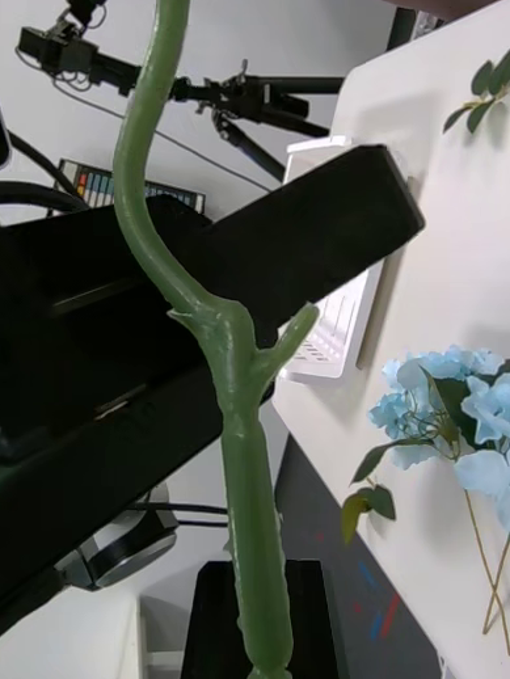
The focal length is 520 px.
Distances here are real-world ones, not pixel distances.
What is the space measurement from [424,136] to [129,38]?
193.9 centimetres

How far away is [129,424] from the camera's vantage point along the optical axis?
4.17 inches

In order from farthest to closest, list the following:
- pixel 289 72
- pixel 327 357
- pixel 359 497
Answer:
1. pixel 289 72
2. pixel 327 357
3. pixel 359 497

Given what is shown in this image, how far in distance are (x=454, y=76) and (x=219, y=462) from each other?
7.973 feet

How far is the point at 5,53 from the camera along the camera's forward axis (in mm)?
2041

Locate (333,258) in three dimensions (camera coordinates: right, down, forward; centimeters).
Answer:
(1.8, -1.8, 11.5)

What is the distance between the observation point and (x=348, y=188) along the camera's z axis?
112 millimetres

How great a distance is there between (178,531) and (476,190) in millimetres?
2681

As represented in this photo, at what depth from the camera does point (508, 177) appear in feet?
1.836

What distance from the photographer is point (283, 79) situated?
1160 millimetres

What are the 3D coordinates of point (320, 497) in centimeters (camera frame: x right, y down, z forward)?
(31.8, 76.6, 252.8)

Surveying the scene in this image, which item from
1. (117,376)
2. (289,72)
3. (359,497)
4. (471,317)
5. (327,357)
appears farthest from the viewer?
(289,72)

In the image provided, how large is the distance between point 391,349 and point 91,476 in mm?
672

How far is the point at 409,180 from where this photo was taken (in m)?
0.750

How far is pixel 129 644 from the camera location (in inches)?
110.18

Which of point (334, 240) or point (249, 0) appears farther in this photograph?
point (249, 0)

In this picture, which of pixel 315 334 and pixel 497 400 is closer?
pixel 497 400

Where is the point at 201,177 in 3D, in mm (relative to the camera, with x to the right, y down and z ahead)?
(-248, -750, 2356)

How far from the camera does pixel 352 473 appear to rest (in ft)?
2.617

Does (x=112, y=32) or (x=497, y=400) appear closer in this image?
(x=497, y=400)

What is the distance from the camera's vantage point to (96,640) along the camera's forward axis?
9.310 ft

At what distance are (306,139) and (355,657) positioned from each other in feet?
7.337

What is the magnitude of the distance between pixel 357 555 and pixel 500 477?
197.0cm
